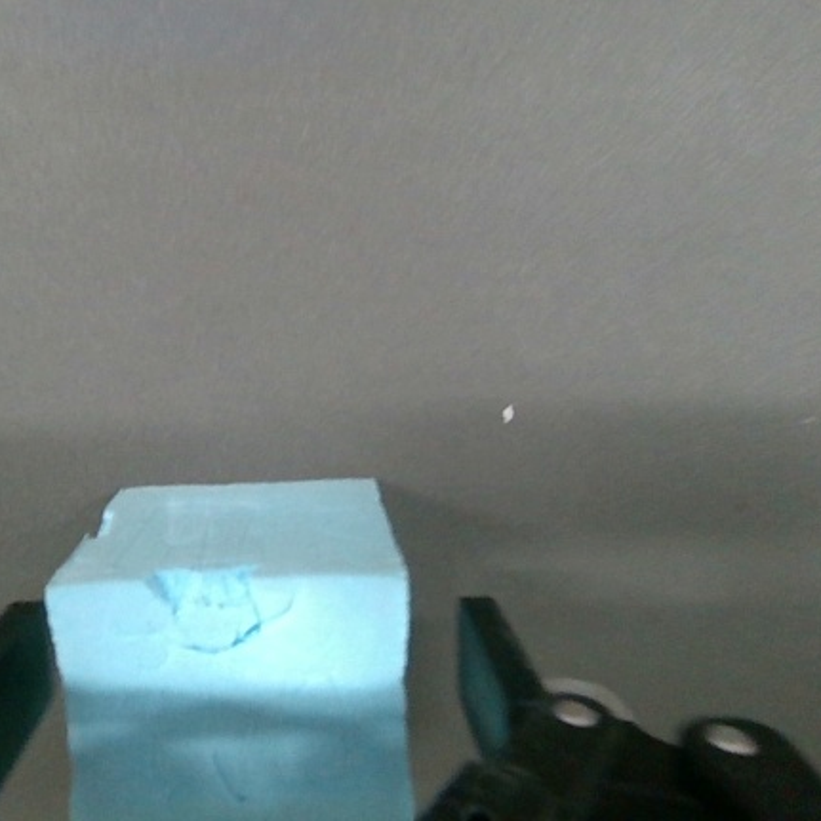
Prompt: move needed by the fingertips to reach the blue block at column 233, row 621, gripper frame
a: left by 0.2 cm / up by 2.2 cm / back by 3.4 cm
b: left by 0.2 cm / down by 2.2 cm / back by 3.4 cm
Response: a

